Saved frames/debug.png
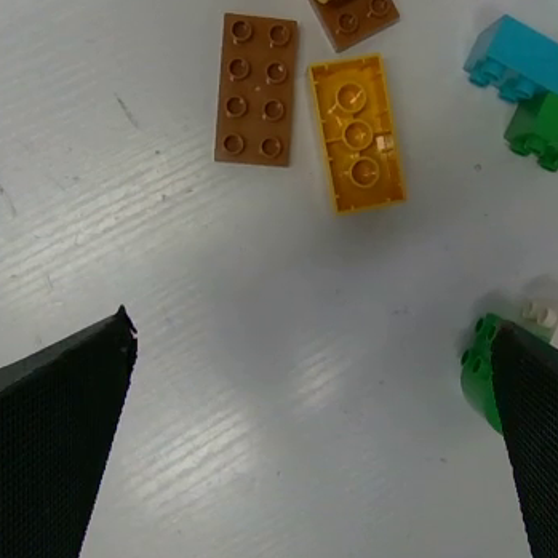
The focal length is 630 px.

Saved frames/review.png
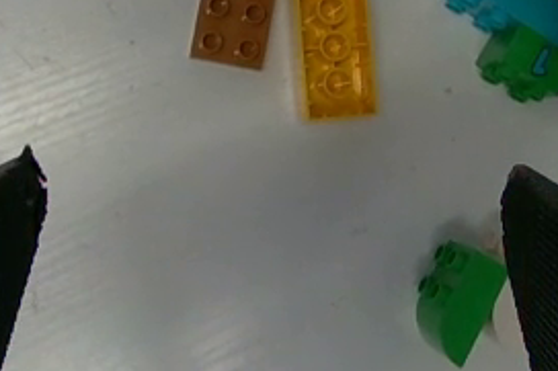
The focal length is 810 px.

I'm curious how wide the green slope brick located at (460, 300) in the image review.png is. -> It measures about 3.5 cm.
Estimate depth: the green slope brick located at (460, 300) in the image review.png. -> Its depth is about 34.0 cm.
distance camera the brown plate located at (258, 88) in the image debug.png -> Somewhere near 27.0 cm.
